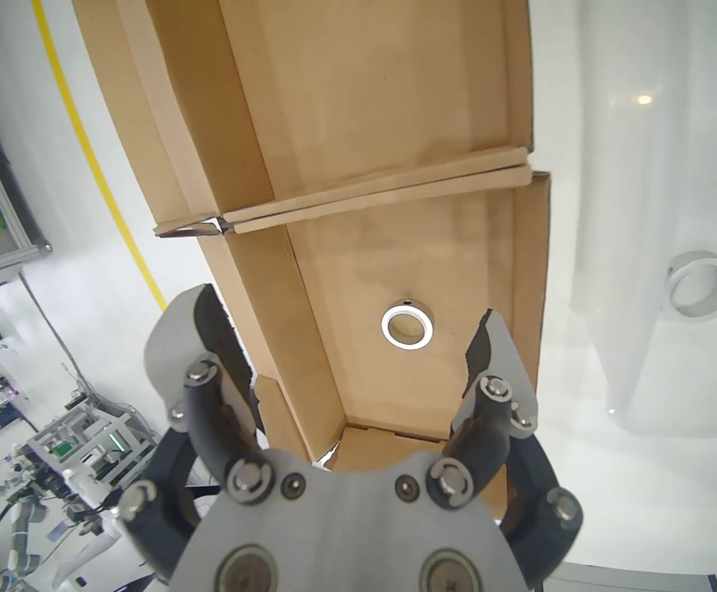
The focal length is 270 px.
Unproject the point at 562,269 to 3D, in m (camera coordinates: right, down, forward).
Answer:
(0.160, -0.023, 0.195)

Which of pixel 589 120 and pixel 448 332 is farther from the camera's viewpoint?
pixel 448 332

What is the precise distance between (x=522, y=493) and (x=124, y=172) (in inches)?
72.42

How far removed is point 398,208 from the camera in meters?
0.22

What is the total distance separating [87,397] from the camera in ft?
10.34

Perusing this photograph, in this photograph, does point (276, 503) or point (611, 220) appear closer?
point (276, 503)

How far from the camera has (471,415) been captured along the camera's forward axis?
0.08m

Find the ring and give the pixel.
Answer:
(407, 333)

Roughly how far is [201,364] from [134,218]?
1.82 metres

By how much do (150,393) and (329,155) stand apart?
9.980ft

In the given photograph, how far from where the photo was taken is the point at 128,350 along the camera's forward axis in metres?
2.19

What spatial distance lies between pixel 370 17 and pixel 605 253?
0.762 feet

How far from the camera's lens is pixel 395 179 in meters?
0.15

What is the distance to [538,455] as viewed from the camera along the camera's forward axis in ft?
0.23

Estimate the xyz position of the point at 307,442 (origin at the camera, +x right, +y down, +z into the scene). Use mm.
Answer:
(-54, 181, 338)

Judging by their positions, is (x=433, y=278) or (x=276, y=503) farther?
(x=433, y=278)

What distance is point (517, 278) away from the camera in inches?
7.76

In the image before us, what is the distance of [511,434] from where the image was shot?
77 millimetres
